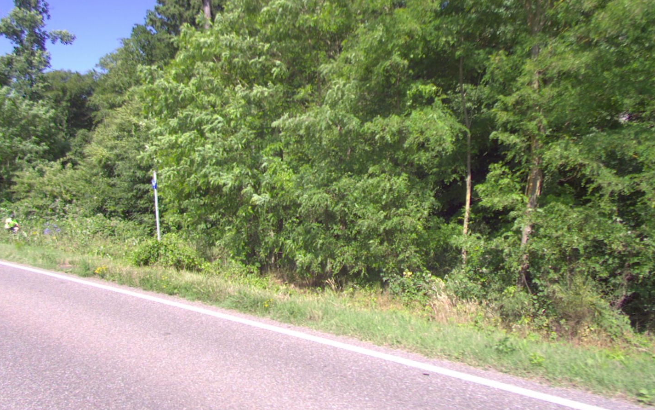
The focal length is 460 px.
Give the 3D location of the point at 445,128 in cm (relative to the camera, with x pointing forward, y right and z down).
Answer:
(808, 204, -129)

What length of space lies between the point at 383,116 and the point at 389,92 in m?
0.49

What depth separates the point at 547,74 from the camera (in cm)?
771

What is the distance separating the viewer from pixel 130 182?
82.1ft

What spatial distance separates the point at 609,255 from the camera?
941cm

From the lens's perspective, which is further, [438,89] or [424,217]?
[424,217]

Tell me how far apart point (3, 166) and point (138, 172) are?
61.5 feet

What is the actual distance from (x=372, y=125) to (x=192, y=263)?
516cm

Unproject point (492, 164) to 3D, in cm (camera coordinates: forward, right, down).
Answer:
(839, 293, -71)

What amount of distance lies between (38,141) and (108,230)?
588 inches

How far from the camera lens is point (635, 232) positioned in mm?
7572

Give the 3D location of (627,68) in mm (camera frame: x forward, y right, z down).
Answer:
(8604, 5402, -2399)

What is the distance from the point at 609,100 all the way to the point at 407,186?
380 cm

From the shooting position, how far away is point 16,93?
40809mm

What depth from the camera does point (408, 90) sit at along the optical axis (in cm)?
923

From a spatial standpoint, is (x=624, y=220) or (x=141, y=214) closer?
(x=624, y=220)

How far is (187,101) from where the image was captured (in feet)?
36.4

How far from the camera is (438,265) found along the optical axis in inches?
424

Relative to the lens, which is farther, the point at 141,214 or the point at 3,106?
the point at 3,106

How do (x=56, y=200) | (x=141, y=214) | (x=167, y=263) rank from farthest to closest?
(x=56, y=200), (x=141, y=214), (x=167, y=263)

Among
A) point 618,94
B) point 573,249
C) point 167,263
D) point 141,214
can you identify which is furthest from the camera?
point 141,214

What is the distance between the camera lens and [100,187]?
96.7ft

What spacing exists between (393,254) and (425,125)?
8.86 feet
